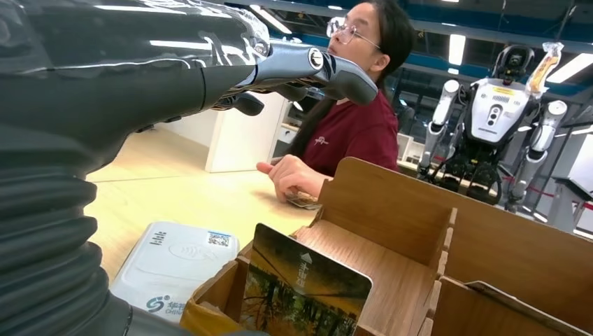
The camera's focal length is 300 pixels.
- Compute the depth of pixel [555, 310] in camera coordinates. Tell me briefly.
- The depth is 18.1cm.
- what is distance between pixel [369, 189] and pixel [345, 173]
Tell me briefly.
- I get 2.2cm.
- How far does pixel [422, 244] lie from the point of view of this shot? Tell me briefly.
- Pixel [422, 244] sits about 21.3cm away.
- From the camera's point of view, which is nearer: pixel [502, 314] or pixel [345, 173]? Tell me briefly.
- I'd say pixel [502, 314].
